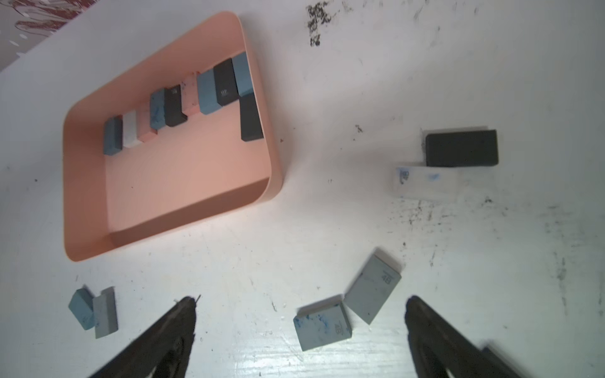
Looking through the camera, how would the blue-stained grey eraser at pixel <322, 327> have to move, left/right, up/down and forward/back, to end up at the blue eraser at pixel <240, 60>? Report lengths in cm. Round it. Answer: 8 cm to the left; 24 cm up; 6 cm forward.
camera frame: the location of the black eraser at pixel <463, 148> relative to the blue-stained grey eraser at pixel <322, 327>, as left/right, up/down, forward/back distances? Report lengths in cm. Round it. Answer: 11 cm to the right; 14 cm up; 2 cm back.
